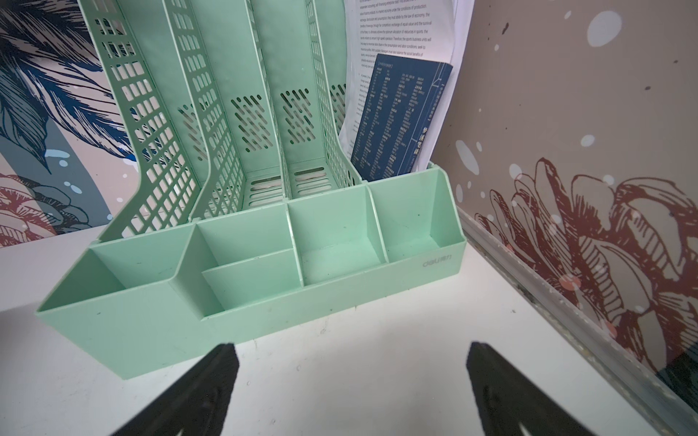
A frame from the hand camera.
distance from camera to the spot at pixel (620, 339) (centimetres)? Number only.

21.2

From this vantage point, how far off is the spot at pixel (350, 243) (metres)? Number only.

0.281

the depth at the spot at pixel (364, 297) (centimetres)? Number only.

23.4

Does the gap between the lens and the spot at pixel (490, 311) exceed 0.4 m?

No

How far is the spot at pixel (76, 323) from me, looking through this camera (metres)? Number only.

0.172

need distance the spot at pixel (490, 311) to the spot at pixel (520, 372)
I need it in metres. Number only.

0.175

